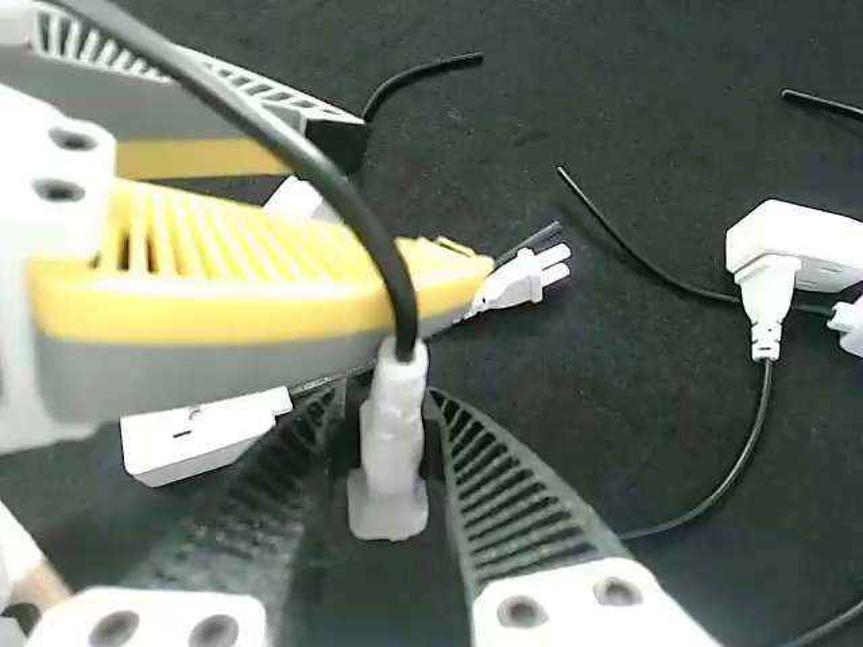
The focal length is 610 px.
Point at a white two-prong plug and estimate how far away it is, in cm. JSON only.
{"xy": [393, 460], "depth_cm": 11.0}
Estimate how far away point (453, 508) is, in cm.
9.6
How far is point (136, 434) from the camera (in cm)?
20.3
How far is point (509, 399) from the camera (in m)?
0.229
